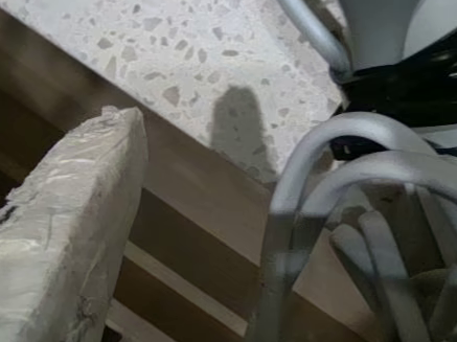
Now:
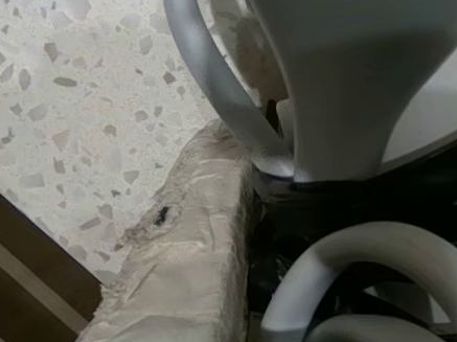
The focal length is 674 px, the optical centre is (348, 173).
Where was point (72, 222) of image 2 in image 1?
[247, 151]
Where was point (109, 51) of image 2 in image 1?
[258, 27]
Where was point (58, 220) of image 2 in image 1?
[236, 151]
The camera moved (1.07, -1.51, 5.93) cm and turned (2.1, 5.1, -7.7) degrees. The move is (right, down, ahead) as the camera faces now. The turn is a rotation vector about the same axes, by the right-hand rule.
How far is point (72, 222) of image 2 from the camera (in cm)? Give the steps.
Match in image 1: (247, 151)
Lens distortion: small
With the camera's turn undone = (247, 151) rotated by (-2.1, -5.1, 7.7) degrees = (187, 158)
Disparity in x = 187 - 72 = 115 px
Pixels from centre = 187 - 348 = -161 px
Depth = (focal length · move right - pixels from centre · move ahead) / disparity = (674 · 1.07 - (-161) · 5.93) / 115 = (721.18 - (-954.73)) / 115 = 1675.91 / 115 = 14.6 cm
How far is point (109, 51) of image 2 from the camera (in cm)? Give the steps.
Match in image 1: (258, 27)
Lens distortion: small
With the camera's turn undone = (258, 27) rotated by (-2.1, -5.1, 7.7) degrees = (216, 36)
Disparity in x = 216 - 109 = 107 px
Pixels from centre = 216 - 348 = -132 px
Depth = (focal length · move right - pixels from centre · move ahead) / disparity = (674 · 1.07 - (-132) · 5.93) / 107 = (721.18 - (-782.76)) / 107 = 1503.94 / 107 = 14.1 cm
